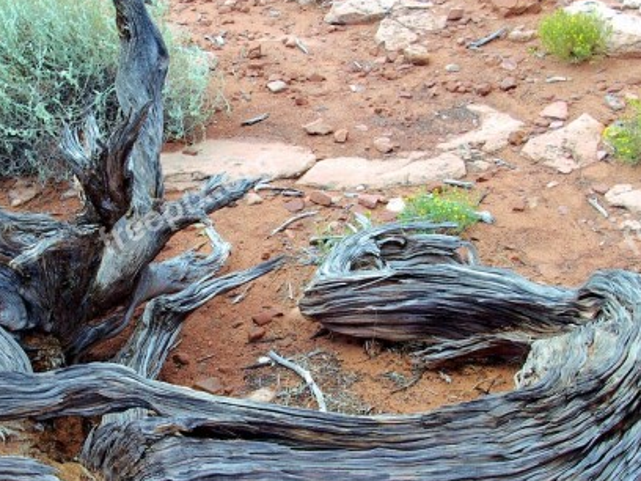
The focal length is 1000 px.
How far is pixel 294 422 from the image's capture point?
2.57 meters

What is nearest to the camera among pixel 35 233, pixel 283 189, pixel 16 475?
pixel 16 475

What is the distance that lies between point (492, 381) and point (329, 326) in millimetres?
558

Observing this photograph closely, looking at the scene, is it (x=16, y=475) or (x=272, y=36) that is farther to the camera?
(x=272, y=36)

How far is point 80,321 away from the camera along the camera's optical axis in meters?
3.22

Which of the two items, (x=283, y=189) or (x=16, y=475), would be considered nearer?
(x=16, y=475)

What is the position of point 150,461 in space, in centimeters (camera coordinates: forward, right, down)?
(255, -44, 57)

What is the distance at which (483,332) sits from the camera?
322 cm

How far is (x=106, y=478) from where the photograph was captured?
262 centimetres

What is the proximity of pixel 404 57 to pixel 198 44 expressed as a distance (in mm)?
1153

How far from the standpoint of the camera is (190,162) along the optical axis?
4.44m

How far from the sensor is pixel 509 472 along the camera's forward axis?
2522 millimetres

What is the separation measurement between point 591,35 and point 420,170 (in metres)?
1.27

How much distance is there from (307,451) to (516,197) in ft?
6.13

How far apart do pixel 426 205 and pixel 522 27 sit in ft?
6.47

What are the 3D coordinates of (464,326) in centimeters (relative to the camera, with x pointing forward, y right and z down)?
(324, 45, 27)

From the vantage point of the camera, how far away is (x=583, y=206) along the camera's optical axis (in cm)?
398

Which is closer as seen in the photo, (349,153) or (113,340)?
(113,340)

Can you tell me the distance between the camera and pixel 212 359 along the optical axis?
329 centimetres

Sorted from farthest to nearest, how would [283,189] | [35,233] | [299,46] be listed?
1. [299,46]
2. [283,189]
3. [35,233]

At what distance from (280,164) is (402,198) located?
2.01ft

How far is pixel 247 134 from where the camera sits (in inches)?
184

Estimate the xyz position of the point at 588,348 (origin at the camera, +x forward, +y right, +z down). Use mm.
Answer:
(2844, 736, 299)
